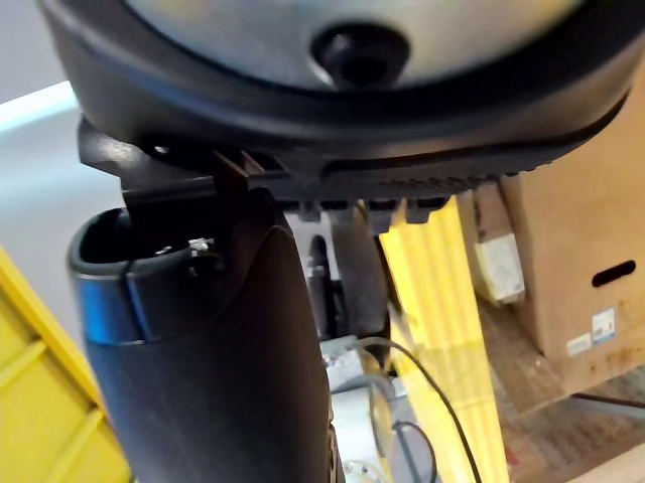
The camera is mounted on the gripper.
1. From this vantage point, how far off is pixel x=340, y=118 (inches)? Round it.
~2 in
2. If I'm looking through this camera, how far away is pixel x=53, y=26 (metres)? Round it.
~0.04 m
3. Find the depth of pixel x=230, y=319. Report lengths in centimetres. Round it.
~6 cm
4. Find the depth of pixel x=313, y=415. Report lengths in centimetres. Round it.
~8 cm
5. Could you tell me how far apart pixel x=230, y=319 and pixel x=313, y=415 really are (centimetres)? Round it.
~4 cm
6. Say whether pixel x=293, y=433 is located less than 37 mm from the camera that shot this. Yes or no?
No
